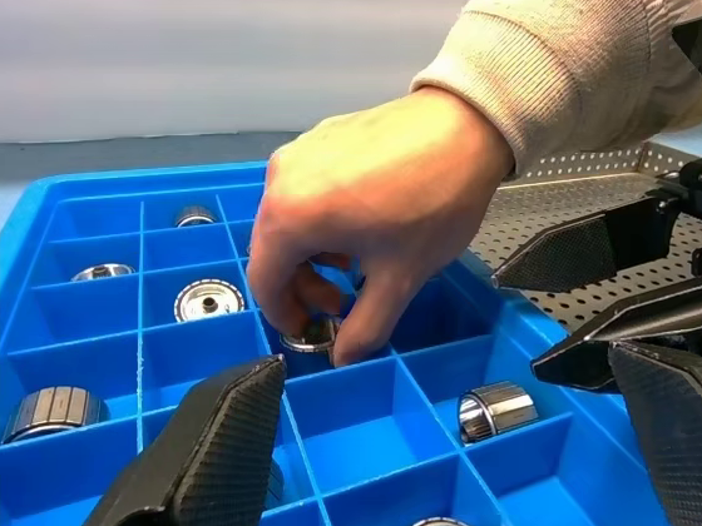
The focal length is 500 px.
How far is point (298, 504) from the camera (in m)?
0.153
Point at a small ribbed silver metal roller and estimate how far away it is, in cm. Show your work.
Pixel: (498, 407)
Endpoints: (459, 420), (529, 397)
Span in pixels = √((529 - 459)² + (420 - 397)²) = 74 px
Physical span ≈ 3.1 cm
Depth = focal length · physical span / span in pixels = 500 · 3.1 / 74 = 20.9 cm
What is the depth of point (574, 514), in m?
0.197
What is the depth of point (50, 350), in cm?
20.6
